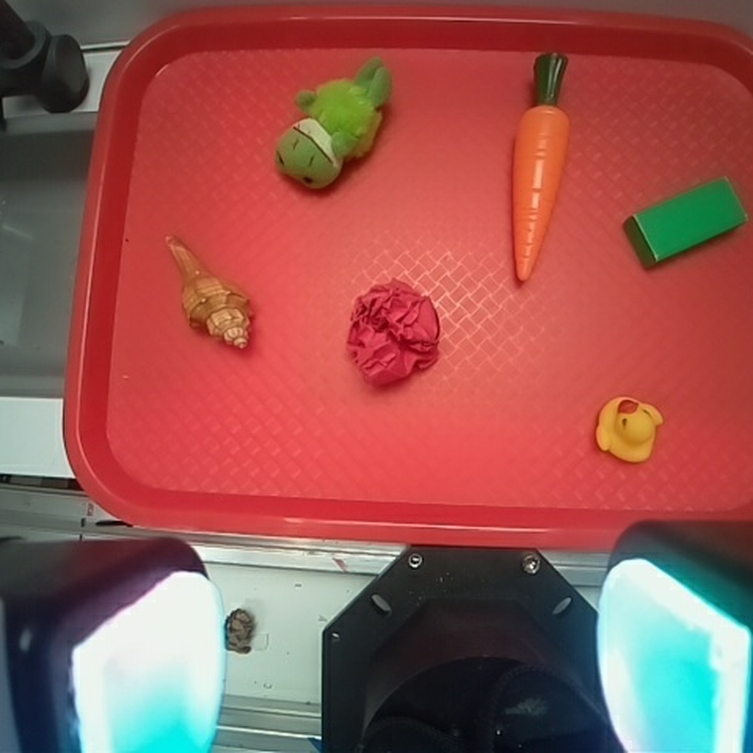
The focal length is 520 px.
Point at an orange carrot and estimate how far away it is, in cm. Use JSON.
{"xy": [538, 165], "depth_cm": 26.5}
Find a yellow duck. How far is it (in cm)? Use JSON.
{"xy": [629, 430], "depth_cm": 25.2}
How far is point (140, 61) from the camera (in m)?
0.285
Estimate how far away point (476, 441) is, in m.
0.264
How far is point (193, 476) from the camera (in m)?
0.270
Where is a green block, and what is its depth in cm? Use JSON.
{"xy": [683, 218], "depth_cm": 26.3}
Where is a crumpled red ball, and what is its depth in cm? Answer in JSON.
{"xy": [396, 333], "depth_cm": 24.6}
